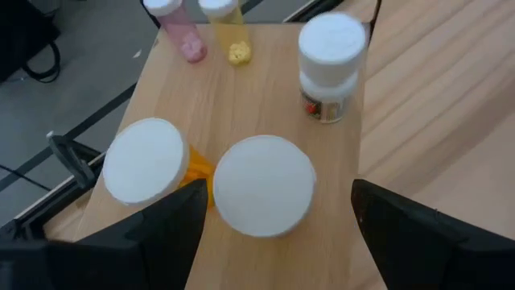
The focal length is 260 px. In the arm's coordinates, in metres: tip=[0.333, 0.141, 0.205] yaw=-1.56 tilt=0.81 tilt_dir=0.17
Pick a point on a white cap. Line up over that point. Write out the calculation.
White cap: pixel (265, 176)
Spot straight below the gripper: (283, 192)
Gap right in the image ≈ -0.007 m
Gap up in the image ≈ 0.006 m
Image right, in the arm's axes = (cos(yaw), sin(yaw)) = (cos(-1.56), sin(-1.56)) = (0.011, -1.000)
Image up, in the arm's axes = (-sin(yaw), cos(yaw)) = (1.000, 0.011)
Move = gap right * image right + gap up * image up = -0.007 * (0.011, -1.000) + 0.006 * (1.000, 0.011) = (0.006, 0.007) m
New position = tip + move = (0.333, 0.141) + (0.006, 0.007) = (0.339, 0.148) m
Distance to move = sqrt(0.006^2 + 0.007^2) = 0.009 m
Lined up before moving (within 0.02 m)? 0.009 < 0.02, so yes
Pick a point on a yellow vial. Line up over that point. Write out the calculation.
Yellow vial: pixel (233, 36)
Spot straight below the gripper: (283, 192)
Gap right in the image ≈ -0.036 m
Gap up in the image ≈ 0.133 m
Image right, in the arm's axes = (cos(yaw), sin(yaw)) = (cos(-1.56), sin(-1.56)) = (0.011, -1.000)
Image up, in the arm's axes = (-sin(yaw), cos(yaw)) = (1.000, 0.011)
Move = gap right * image right + gap up * image up = -0.036 * (0.011, -1.000) + 0.133 * (1.000, 0.011) = (0.133, 0.037) m
New position = tip + move = (0.333, 0.141) + (0.133, 0.037) = (0.466, 0.178) m
Distance to move = sqrt(0.133^2 + 0.037^2) = 0.138 m
Lined up before moving (within 0.02 m)? 0.138 >= 0.02, so no
